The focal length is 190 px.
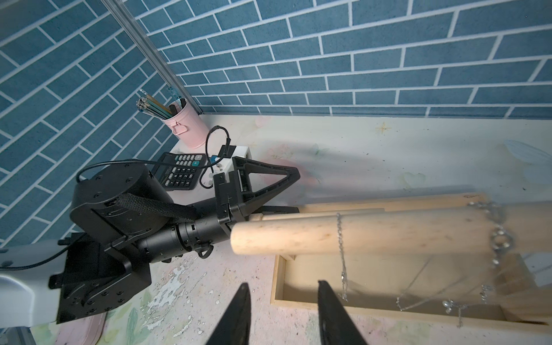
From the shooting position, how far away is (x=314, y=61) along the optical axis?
1.460ft

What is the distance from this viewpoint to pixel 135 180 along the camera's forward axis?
0.182m

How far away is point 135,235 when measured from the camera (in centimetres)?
20.4

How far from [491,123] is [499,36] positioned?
0.459 ft

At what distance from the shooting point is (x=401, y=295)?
10.57 inches

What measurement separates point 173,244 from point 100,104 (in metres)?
0.579

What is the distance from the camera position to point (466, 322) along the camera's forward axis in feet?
0.768

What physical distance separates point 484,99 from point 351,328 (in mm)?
510

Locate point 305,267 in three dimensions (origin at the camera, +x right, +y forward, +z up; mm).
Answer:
(46, 330, -141)

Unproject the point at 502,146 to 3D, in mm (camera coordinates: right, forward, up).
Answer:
(386, 333, 53)

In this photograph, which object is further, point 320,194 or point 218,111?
point 218,111

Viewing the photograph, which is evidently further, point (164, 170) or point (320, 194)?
point (164, 170)

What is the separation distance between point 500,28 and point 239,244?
469 mm

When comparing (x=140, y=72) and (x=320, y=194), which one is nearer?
(x=320, y=194)

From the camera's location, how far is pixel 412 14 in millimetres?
318

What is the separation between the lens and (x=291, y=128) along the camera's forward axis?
53.6cm

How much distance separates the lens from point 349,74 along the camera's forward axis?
43.8cm
